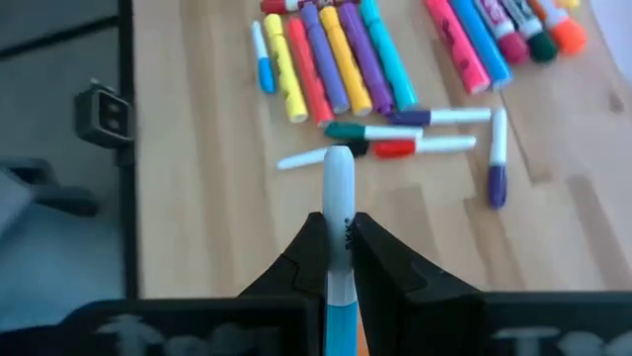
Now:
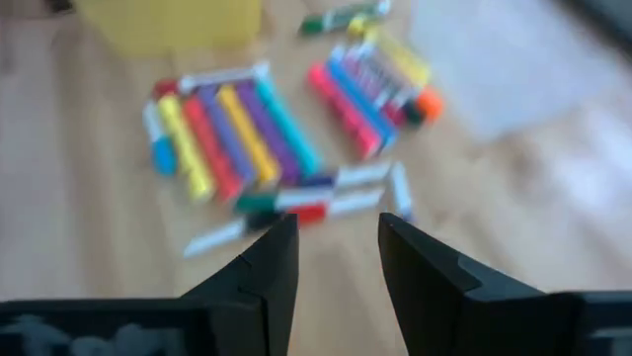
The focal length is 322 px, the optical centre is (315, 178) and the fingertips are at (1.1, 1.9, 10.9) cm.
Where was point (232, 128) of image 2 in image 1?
[329, 52]
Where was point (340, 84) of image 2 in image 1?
[454, 8]
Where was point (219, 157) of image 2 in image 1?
[315, 82]
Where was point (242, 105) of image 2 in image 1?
[343, 26]
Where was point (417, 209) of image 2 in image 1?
[514, 164]
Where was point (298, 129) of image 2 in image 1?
[399, 57]
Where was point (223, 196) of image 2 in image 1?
[315, 121]
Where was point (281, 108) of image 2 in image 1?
[384, 31]
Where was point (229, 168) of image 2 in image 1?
[323, 95]
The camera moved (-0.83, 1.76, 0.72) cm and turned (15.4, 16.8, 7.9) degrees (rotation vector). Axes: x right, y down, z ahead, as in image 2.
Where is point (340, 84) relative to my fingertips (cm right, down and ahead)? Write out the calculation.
In image 1: (454, 8)
Lens distortion: small, but there's too little parallax to triangulate reliably
Depth by eye: about 34.5 cm
Right of the camera = (x - centre x) * depth / focal length = (340 - 315) * 34.5 / 322 = 2.7 cm
Down from the camera = (y - centre y) * depth / focal length = (84 - 178) * 34.5 / 322 = -10.1 cm
From the fingertips = (right, down, depth) - fingertips = (2.7, -10.1, 34.5) - (1.1, 1.9, 10.9) = (1.6, -12.0, 23.6) cm
Between the fingers? no
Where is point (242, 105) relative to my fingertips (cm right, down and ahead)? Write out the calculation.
In image 1: (343, 26)
Lens distortion: small
With the camera's turn undone = (343, 26) rotated by (-15.4, -16.8, -7.9) degrees = (235, 124)
Disparity in y = 124 - 105 = 19 px
Pixels from centre = 124 - 178 = -54 px
Depth = (focal length * move down - pixels from centre * move ahead) / disparity = (322 * 1.76 - (-54) * 0.72) / 19 = (566.72 - (-38.88)) / 19 = 605.6 / 19 = 31.9 cm
Right of the camera = (x - centre x) * depth / focal length = (242 - 315) * 31.9 / 322 = -7.2 cm
Down from the camera = (y - centre y) * depth / focal length = (105 - 178) * 31.9 / 322 = -7.2 cm
From the fingertips = (right, down, depth) - fingertips = (-7.2, -7.2, 31.9) - (1.1, 1.9, 10.9) = (-8.3, -9.1, 21.0) cm
Between the fingers? no
